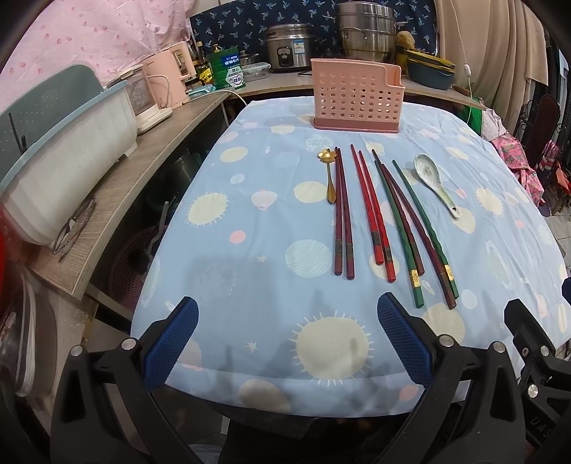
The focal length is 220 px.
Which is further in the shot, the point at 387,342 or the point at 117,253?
the point at 117,253

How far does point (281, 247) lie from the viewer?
237 millimetres

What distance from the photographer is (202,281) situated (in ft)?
0.730

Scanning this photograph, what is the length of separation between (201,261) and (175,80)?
703 millimetres

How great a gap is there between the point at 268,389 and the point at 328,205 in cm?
21.5

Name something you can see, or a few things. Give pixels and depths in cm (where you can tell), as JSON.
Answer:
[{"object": "wooden counter", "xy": [142, 160], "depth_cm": 35.5}, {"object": "small gold spoon", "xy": [330, 175], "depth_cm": 30.8}, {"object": "blue patterned cloth", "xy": [249, 221], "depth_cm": 26.7}, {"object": "pink perforated utensil holder", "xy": [355, 98], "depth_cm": 34.3}, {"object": "white ceramic spoon", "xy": [433, 182], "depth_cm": 27.2}, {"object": "dish rack", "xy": [53, 171]}]

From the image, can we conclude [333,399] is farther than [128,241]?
No

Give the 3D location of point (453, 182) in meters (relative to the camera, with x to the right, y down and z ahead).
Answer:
(0.269, -0.079, 0.272)

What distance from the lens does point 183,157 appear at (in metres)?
0.612

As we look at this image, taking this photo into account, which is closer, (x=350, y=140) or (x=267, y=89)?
(x=350, y=140)

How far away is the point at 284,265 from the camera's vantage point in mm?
223

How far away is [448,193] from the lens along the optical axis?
26.0 cm

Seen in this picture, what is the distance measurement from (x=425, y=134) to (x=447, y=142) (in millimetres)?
53

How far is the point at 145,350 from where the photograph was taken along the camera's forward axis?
61 millimetres

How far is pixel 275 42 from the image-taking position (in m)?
0.720

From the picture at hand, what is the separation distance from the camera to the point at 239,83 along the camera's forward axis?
2.300 ft

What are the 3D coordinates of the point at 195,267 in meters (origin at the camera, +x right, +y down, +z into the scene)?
(-0.104, 0.041, 0.234)

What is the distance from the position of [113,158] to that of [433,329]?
59.8 centimetres
